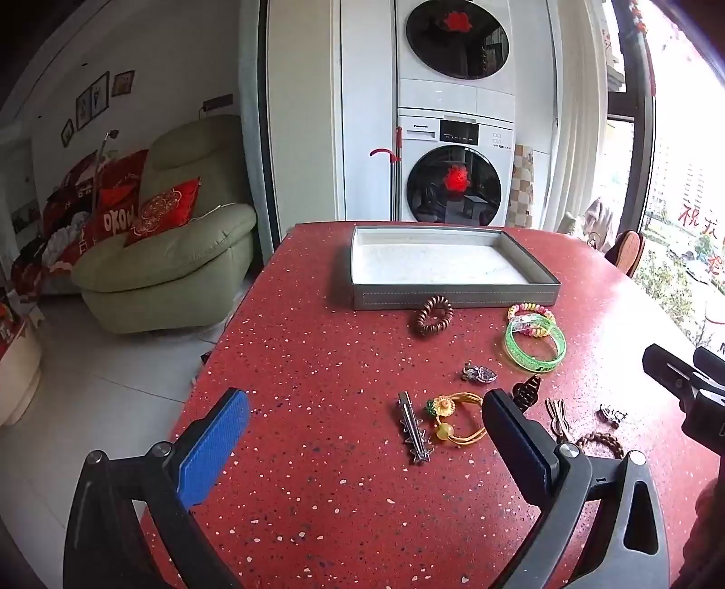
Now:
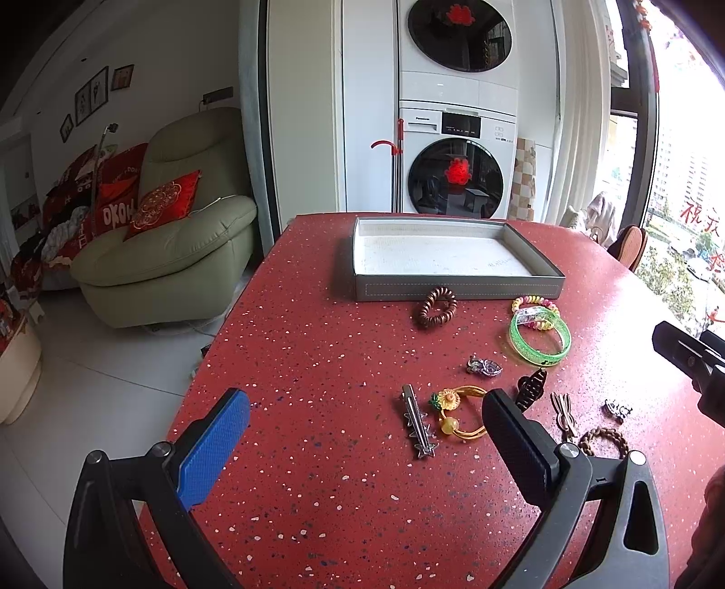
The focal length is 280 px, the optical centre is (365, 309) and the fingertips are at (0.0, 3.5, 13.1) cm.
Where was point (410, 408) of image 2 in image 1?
[406, 414]
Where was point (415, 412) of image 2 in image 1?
[411, 418]
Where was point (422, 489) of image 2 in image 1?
[417, 492]
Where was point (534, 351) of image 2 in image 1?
[529, 358]
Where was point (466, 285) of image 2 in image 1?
[462, 293]
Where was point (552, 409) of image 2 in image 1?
[547, 415]
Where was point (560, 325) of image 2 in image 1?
[555, 332]
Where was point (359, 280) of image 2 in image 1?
[357, 289]
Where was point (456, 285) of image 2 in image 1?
[453, 294]
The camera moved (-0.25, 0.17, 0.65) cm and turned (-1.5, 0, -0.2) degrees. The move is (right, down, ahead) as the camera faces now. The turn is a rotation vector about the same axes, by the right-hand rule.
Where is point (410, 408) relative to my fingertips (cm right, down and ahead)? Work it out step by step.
Match in image 1: (406, 414)
Lens distortion: small
Corrected for the turn = (406, 414) rotated by (1.5, 0, 0.2) degrees = (405, 406)
Shift in x = 405 − 410 = -5 px, too small to triangulate
Depth ≈ 20.5 cm
Right of the camera ≈ 3.5 cm
Down from the camera ≈ 7.6 cm
Offset = (right, down, depth) − fingertips = (3.5, 7.6, 20.5) − (0.0, 3.5, 13.1) = (3.5, 4.1, 7.4) cm
Would closing now pinch that exact spot? no
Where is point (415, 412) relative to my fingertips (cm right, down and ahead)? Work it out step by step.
Match in image 1: (411, 418)
Lens distortion: small
Corrected for the turn = (411, 418) rotated by (1.5, 0, 0.2) degrees = (410, 410)
Shift in x = 410 − 415 = -5 px, too small to triangulate
Depth ≈ 20.3 cm
Right of the camera ≈ 3.8 cm
Down from the camera ≈ 7.9 cm
Offset = (right, down, depth) − fingertips = (3.8, 7.9, 20.3) − (0.0, 3.5, 13.1) = (3.8, 4.4, 7.2) cm
Would closing now pinch that exact spot? no
